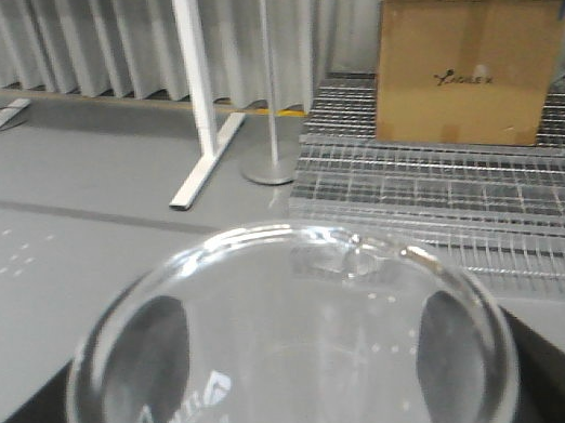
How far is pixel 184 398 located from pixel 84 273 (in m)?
1.61

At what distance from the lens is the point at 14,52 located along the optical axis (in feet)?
8.17

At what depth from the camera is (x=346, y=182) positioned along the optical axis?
1.66 metres

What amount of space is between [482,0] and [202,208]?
3.488ft

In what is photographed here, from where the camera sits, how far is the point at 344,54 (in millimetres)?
2227

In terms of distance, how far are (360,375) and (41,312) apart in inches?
61.45

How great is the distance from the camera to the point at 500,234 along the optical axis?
1536 millimetres

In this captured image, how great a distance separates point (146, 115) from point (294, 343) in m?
2.38

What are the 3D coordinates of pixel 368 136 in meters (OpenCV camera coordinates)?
(0.282, -0.246, 1.733)

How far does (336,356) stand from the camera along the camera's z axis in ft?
0.40

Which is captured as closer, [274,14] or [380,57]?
[380,57]

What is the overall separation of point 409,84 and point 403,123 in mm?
132

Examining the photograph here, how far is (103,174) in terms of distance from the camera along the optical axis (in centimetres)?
202.8

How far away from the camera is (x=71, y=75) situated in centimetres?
249.5

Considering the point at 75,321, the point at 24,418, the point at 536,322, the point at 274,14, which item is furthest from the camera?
the point at 274,14

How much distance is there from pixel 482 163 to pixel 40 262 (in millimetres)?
1394

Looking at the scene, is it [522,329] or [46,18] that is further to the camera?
[46,18]

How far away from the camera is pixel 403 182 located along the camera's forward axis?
1.65 m

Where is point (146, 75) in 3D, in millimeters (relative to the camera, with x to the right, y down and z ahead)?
(-603, -609, 2396)

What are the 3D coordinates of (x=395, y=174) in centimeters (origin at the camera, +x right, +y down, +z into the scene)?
(35.5, -11.6, 165.9)

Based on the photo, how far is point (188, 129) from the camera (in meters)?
2.25

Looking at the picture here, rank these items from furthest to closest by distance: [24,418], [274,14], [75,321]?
1. [274,14]
2. [75,321]
3. [24,418]
